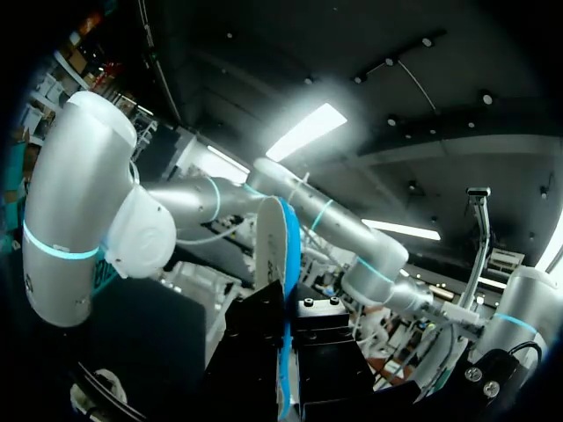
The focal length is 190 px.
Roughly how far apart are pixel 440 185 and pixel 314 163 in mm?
2571

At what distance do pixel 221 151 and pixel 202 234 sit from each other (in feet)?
11.05

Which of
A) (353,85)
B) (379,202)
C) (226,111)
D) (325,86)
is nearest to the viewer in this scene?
(353,85)

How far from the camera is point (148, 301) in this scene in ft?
1.50

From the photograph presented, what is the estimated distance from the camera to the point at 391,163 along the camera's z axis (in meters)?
2.62

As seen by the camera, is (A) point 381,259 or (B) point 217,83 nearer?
(A) point 381,259

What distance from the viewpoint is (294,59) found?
174.9 centimetres

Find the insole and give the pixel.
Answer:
(286,291)

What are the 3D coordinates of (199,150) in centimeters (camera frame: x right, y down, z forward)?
(-244.6, -183.5, 456.6)

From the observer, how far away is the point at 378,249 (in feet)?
1.43

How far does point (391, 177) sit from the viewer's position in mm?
2901

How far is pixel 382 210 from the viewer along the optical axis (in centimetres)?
402.9

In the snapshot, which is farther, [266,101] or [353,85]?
[266,101]

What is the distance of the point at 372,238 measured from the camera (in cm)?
44.5

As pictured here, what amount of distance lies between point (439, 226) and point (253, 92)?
15.109 feet

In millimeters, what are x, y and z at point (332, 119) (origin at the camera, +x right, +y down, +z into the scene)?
(456, -978, 1651)

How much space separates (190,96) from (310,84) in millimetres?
3034

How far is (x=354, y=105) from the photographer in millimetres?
2044
